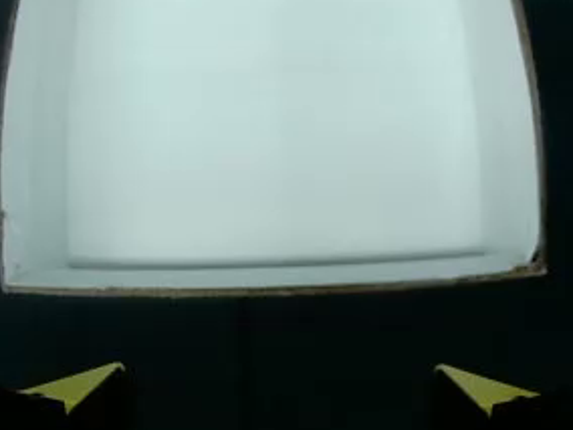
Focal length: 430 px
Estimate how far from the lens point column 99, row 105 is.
34.7 centimeters
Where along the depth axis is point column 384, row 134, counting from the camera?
34.8 centimeters
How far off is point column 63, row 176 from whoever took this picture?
34.1 centimeters
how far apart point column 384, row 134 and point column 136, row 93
21.7 centimeters
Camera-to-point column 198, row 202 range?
34.8 centimeters
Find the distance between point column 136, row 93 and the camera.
34.7 centimeters
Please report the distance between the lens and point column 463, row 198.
34.8 centimeters
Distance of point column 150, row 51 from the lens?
34.7 centimeters
